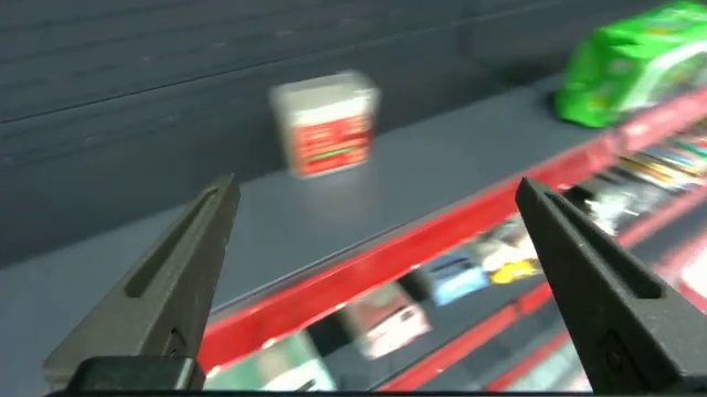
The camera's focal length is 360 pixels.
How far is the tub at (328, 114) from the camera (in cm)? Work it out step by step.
Real span ≈ 10.0 cm
Edge pixels: (320, 77), (341, 170)
Span in pixels = √((341 − 320)² + (170 − 77)²) = 95 px
Distance from the camera = focal length × real span ÷ span in pixels = 360 × 10.0 ÷ 95 = 37.9 cm
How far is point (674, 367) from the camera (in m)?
0.07
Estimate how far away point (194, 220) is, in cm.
10.3
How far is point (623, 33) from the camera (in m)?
0.40
